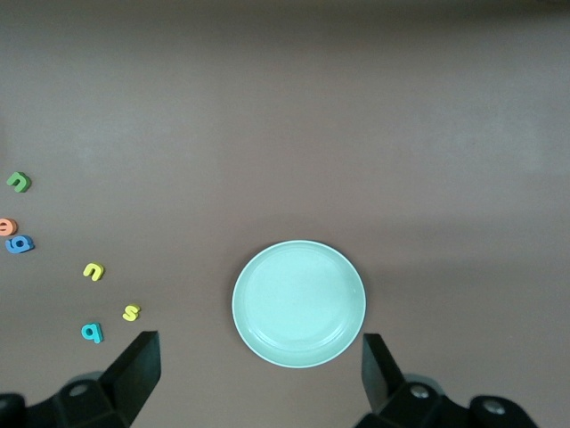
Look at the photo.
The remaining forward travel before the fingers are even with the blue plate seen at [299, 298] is 0.358 m.
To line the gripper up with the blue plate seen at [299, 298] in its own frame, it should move 0.034 m right and 0.110 m down.
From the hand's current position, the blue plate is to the right.
